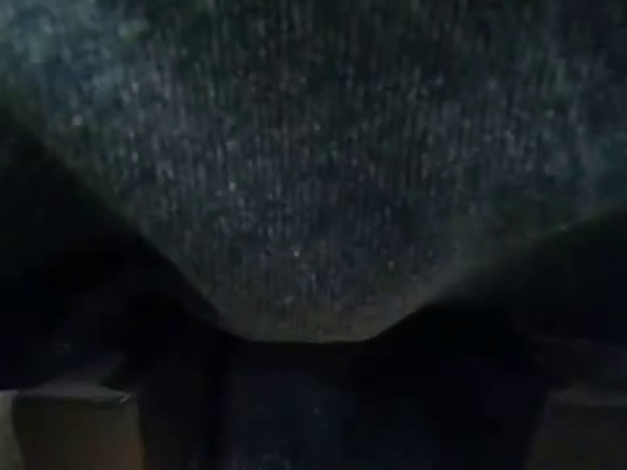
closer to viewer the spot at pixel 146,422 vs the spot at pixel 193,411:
The spot at pixel 146,422
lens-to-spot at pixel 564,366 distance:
7 centimeters
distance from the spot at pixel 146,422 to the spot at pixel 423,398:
5 centimeters
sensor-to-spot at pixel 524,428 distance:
7 centimeters
